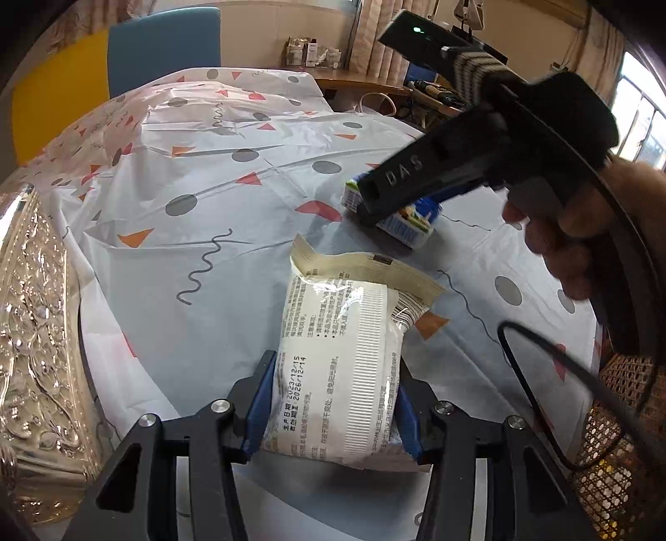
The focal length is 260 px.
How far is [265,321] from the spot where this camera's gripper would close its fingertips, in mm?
41

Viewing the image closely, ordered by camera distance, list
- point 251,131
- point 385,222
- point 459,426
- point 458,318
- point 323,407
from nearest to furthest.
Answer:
point 459,426 → point 323,407 → point 458,318 → point 385,222 → point 251,131

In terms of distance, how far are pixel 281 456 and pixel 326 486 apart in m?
0.025

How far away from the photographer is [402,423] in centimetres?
8.1

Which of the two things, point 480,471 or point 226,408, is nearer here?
point 226,408

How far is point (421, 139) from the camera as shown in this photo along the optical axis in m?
0.098

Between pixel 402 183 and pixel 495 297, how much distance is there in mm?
124

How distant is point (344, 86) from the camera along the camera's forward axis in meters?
0.616

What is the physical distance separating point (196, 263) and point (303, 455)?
0.136 metres

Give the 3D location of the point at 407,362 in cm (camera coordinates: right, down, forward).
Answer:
(4.3, 3.9, 13.3)

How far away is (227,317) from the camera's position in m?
0.137

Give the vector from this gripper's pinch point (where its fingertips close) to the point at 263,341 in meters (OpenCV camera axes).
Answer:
(-0.035, -0.008, 0.000)

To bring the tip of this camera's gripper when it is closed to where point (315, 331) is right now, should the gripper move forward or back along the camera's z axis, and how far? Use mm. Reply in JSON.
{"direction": "back", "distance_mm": 25}

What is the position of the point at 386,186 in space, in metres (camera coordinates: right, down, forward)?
(0.030, -0.056, 0.126)

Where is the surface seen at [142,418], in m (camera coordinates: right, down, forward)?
(-0.063, 0.043, 0.060)

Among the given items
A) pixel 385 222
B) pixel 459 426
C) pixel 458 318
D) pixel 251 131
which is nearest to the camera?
pixel 459 426

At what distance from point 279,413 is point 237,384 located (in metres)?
0.020

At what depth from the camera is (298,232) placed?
0.185 m

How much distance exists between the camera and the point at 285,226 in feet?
0.615

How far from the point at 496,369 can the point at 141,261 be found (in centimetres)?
25.6

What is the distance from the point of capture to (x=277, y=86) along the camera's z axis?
0.483 metres

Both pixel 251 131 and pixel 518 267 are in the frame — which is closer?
pixel 518 267

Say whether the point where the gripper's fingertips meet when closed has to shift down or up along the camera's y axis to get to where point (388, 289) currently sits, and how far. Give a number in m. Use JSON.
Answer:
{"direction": "up", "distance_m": 0.035}

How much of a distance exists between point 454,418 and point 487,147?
0.103 m

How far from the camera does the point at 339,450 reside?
0.272ft

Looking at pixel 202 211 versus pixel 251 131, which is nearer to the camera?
pixel 202 211

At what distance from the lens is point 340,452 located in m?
0.083
